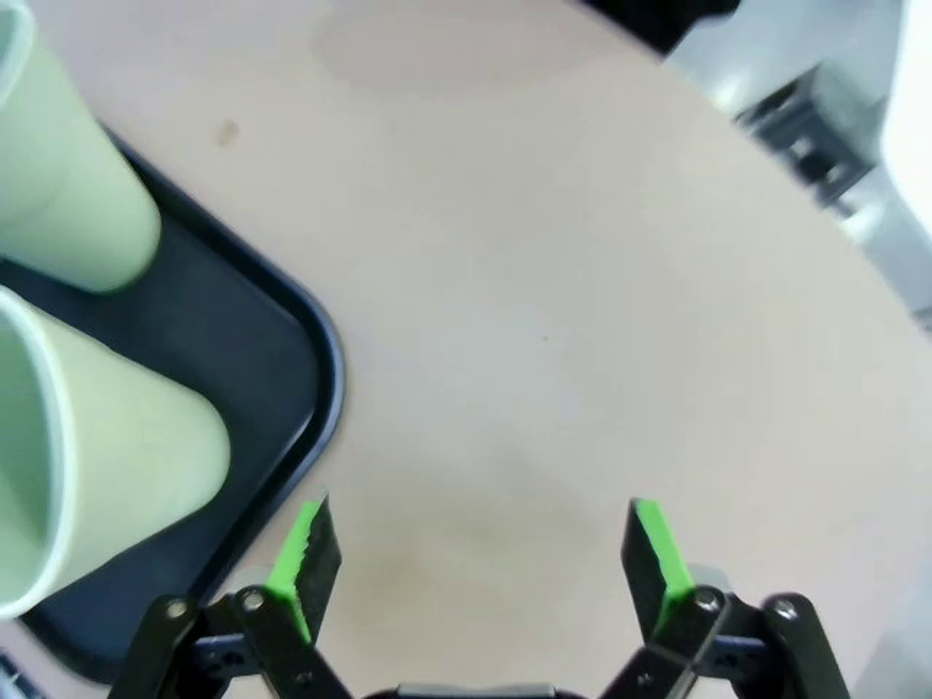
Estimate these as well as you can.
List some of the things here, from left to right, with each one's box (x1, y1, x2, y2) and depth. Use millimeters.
black tray: [0, 149, 344, 683]; 254 mm
light green cup: [0, 0, 160, 293]; 171 mm
light green cup: [0, 287, 229, 620]; 107 mm

